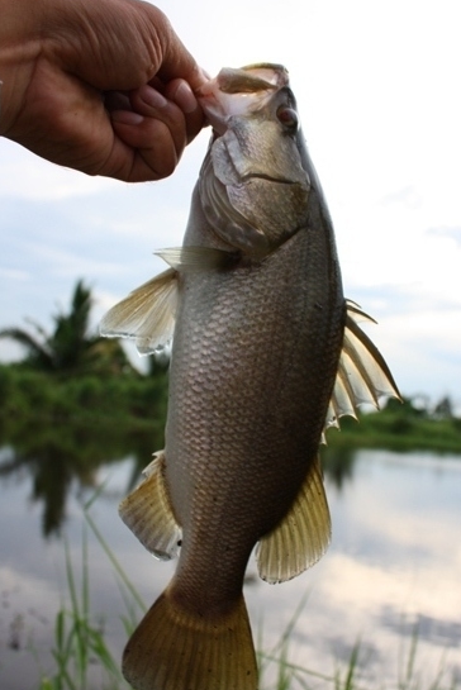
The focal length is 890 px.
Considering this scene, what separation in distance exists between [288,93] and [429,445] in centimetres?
5216

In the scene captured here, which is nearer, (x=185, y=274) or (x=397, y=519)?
(x=185, y=274)

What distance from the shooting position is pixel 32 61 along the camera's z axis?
2.44m

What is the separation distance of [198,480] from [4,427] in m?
30.1

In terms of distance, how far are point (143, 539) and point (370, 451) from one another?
44.9 m

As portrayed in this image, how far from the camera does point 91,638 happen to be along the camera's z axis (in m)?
5.01

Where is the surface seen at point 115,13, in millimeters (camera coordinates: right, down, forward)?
(-304, -881, 2368)

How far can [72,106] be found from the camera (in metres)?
2.51

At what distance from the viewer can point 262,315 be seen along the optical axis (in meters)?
1.94

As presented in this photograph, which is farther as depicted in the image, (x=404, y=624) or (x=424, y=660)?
(x=404, y=624)

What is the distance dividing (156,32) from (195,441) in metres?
1.16

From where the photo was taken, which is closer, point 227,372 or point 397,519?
point 227,372

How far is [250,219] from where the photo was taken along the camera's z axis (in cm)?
205

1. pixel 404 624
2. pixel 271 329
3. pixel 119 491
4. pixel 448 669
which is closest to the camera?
pixel 271 329

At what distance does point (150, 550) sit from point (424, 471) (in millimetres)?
36656

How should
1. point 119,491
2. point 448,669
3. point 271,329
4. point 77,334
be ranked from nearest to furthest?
point 271,329, point 448,669, point 119,491, point 77,334

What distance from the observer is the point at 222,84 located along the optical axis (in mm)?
2251

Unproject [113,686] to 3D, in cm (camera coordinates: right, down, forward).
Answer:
(-64, 187, 490)

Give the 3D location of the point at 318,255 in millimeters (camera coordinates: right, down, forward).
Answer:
(198, -203, 2004)

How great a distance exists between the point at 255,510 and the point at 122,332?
522 mm

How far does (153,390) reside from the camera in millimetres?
36034

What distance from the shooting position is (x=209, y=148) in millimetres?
2200

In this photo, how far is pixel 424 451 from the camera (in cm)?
5145
